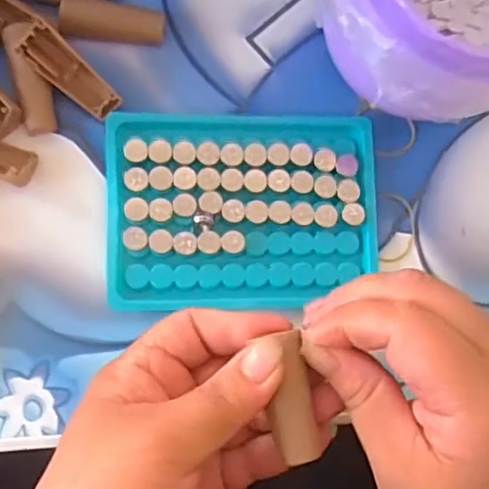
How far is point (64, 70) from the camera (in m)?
0.283
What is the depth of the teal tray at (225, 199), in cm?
29.9
